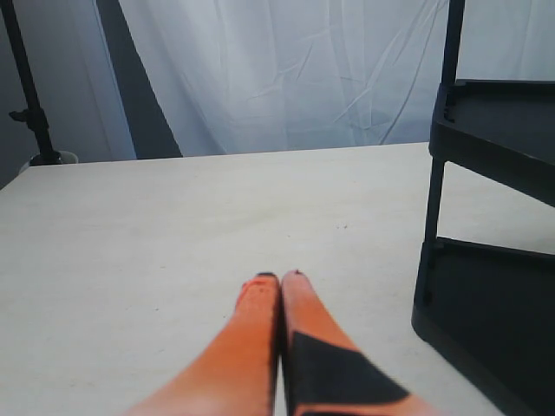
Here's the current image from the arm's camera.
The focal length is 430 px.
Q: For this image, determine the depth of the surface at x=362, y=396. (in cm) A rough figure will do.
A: 6
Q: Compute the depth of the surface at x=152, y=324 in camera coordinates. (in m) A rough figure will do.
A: 0.39
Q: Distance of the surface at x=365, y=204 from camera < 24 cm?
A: No
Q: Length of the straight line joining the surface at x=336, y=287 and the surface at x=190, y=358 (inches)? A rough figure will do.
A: 6
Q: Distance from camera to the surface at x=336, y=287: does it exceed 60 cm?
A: No
